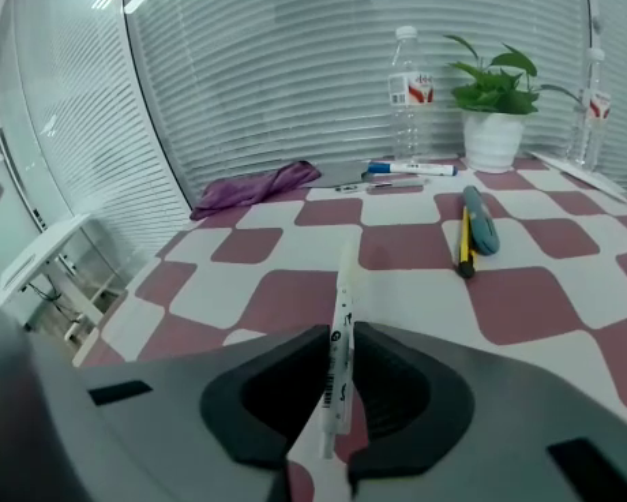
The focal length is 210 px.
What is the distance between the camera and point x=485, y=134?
Roughly 20.3 cm
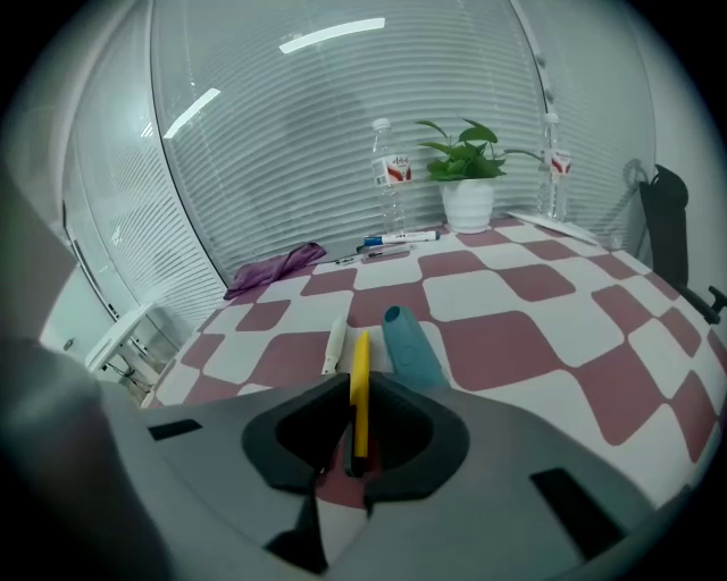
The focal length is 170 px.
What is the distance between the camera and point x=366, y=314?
Roughly 17.7 cm
